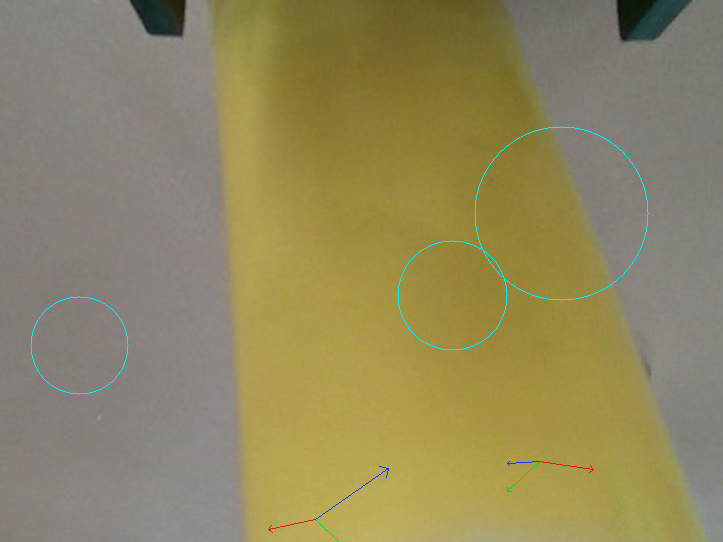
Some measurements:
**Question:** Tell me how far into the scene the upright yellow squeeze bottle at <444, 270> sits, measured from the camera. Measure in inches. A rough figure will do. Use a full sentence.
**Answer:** Seen from the camera, the upright yellow squeeze bottle at <444, 270> lies at a depth of 4 inches.

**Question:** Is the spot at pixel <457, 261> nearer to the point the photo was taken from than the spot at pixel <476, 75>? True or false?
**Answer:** True.

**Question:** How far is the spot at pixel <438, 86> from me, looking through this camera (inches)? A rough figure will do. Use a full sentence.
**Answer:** Relative to the camera, the spot at pixel <438, 86> sits at a depth of 5 inches.

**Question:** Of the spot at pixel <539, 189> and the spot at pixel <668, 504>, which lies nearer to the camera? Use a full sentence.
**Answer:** Between the spot at pixel <539, 189> and the spot at pixel <668, 504>, the one that comes first in depth is the spot at pixel <668, 504>.

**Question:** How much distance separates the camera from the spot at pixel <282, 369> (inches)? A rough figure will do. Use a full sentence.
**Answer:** From where the picture was taken, the spot at pixel <282, 369> is about 4 inches away.

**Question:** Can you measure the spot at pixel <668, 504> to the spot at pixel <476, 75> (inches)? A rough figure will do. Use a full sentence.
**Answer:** The distance of the spot at pixel <668, 504> from the spot at pixel <476, 75> is about 3 inches.

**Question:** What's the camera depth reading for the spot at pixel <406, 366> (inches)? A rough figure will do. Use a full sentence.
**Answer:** From the lens, the spot at pixel <406, 366> is about 4 inches away.

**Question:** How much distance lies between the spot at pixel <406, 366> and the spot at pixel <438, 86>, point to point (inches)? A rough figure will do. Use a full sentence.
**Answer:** From the spot at pixel <406, 366> to the spot at pixel <438, 86> it is 2 inches.

